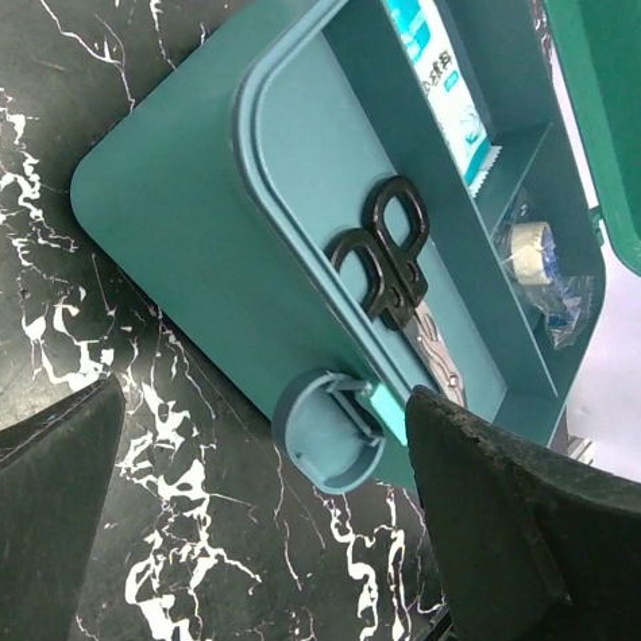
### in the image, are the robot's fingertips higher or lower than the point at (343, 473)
The robot's fingertips are higher in the image.

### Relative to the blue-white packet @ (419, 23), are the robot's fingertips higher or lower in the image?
The robot's fingertips are lower in the image.

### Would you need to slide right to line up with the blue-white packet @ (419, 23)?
yes

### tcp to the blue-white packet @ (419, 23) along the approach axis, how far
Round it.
The blue-white packet @ (419, 23): 5 in.

